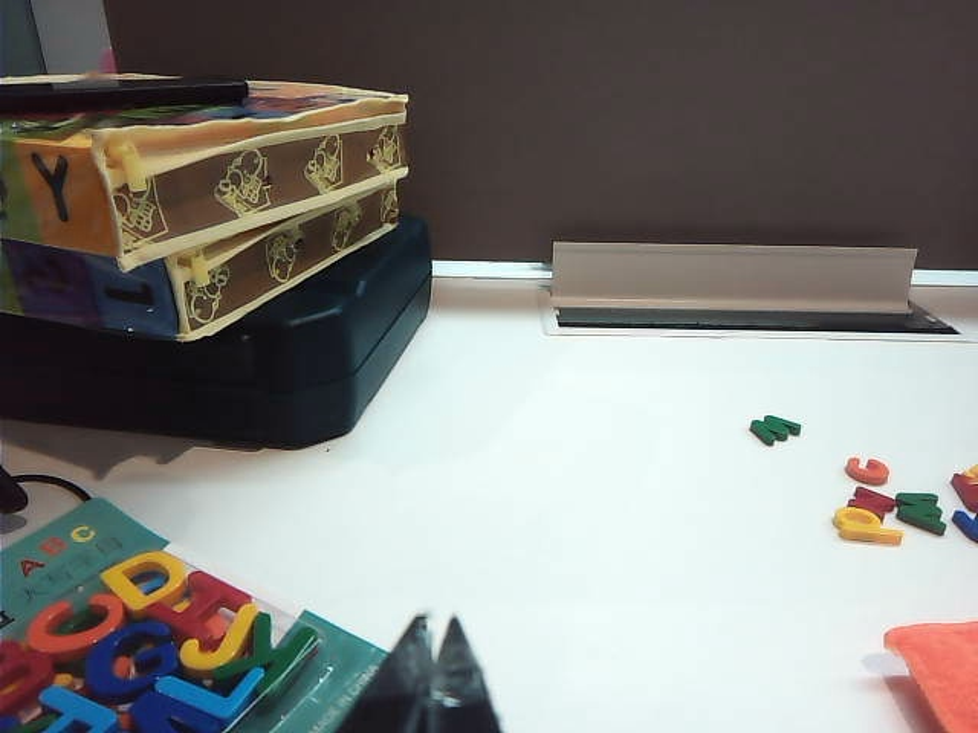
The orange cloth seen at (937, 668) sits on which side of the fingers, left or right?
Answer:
Going by the photo, right.
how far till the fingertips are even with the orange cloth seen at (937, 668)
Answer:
120 millimetres forward.
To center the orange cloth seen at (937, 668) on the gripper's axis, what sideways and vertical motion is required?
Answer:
Move the gripper 180 millimetres right and 157 millimetres down.
